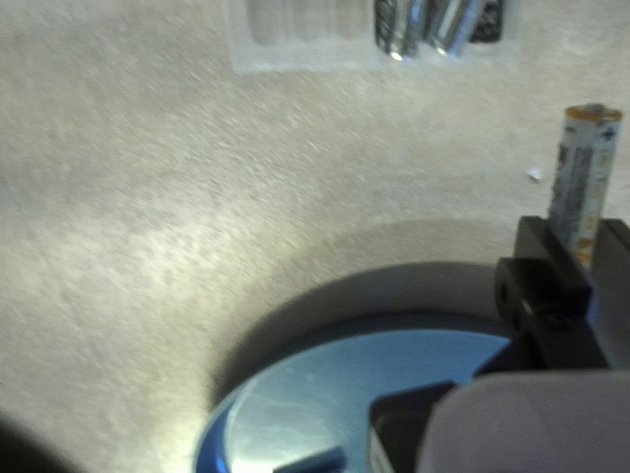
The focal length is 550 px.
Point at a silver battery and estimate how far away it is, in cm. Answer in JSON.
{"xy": [591, 130], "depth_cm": 13.5}
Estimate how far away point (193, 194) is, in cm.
24.2
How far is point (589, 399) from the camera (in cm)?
7.4
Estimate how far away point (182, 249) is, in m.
0.257
